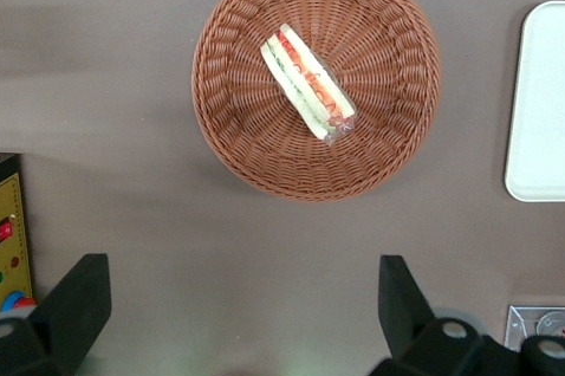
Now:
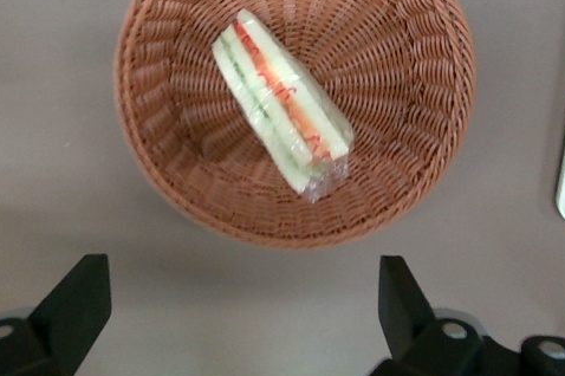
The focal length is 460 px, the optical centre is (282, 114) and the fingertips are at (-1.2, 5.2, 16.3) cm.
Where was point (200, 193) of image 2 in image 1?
[242, 155]
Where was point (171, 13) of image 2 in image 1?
[234, 24]
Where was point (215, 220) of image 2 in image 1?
[253, 175]
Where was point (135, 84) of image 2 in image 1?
[206, 70]
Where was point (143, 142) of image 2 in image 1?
[207, 113]
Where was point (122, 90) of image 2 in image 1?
[197, 73]
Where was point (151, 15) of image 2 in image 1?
[222, 24]
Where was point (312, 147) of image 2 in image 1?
[330, 110]
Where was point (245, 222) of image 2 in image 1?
[274, 179]
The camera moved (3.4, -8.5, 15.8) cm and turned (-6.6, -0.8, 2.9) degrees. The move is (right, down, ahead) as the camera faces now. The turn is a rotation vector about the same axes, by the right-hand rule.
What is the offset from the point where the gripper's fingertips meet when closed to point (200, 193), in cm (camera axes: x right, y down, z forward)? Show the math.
Same point in image 1: (242, 155)
Lens distortion: small
Corrected for the turn = (242, 155) rotated by (6.6, 0.8, -2.9) degrees = (249, 104)
Shift in y = 104 - 193 = -89 px
Pixels from centre = 104 - 114 = -10 px
Depth = (focal length * move down - pixels from centre * move ahead) / shift = (460 * (-8.5) - (-10) * 15.8) / (-89) = (-3910 - (-158)) / (-89) = -3752 / (-89) = 42.2 cm
Right of the camera = (x - centre x) * depth / focal length = (200 - 282) * 42.2 / 460 = -7.5 cm
Down from the camera = (y - centre y) * depth / focal length = (193 - 114) * 42.2 / 460 = 7.2 cm
Offset = (right, down, depth) - fingertips = (-7.5, 7.2, 42.2) - (-1.2, 5.2, 16.3) = (-6.3, 2.0, 25.9) cm
Would the fingertips close on that exact spot? no
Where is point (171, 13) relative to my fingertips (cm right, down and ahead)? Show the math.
Same point in image 1: (234, 24)
Lens distortion: small
Corrected for the turn = (234, 24) rotated by (6.6, 0.8, -2.9) degrees = (233, -30)
Shift in x = 233 - 171 = 62 px
Pixels from centre = 233 - 282 = -49 px
Depth = (focal length * move right - pixels from centre * move ahead) / shift = (460 * 3.4 - (-49) * 15.8) / 62 = (1564 - (-774.2)) / 62 = 2338.2 / 62 = 37.7 cm
Right of the camera = (x - centre x) * depth / focal length = (171 - 282) * 37.7 / 460 = -9.1 cm
Down from the camera = (y - centre y) * depth / focal length = (13 - 114) * 37.7 / 460 = -8.3 cm
Offset = (right, down, depth) - fingertips = (-9.1, -8.3, 37.7) - (-1.2, 5.2, 16.3) = (-7.9, -13.5, 21.4) cm
Would the fingertips close on that exact spot? no
